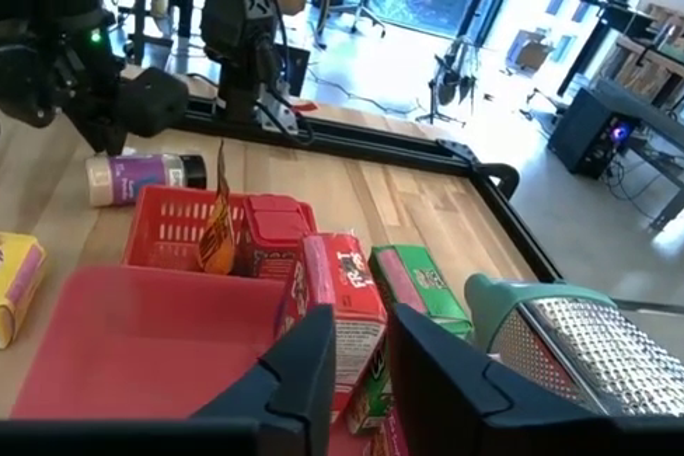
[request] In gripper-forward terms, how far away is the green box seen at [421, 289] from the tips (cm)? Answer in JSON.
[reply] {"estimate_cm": 14.8}
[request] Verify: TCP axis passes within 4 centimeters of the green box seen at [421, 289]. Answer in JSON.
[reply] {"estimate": false}
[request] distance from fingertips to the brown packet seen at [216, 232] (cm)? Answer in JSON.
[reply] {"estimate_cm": 27.0}
